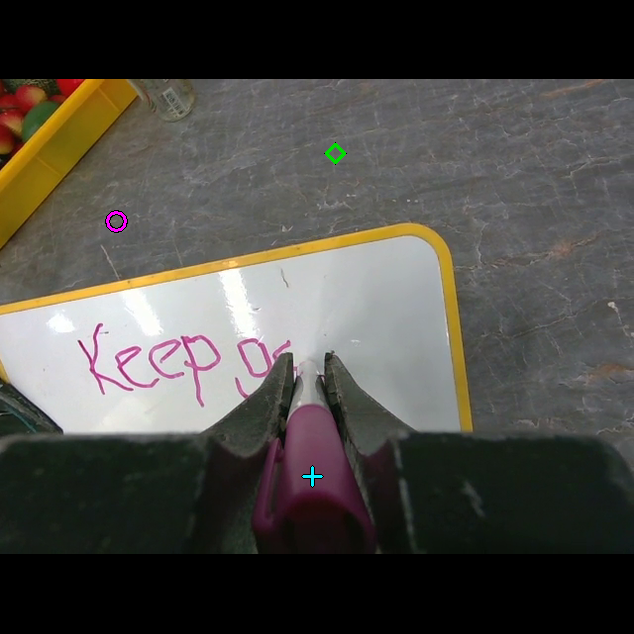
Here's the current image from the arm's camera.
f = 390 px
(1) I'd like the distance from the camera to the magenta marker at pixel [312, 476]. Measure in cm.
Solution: 6.8cm
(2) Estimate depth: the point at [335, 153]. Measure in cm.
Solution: 41.3cm
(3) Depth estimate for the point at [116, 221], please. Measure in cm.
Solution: 47.7cm
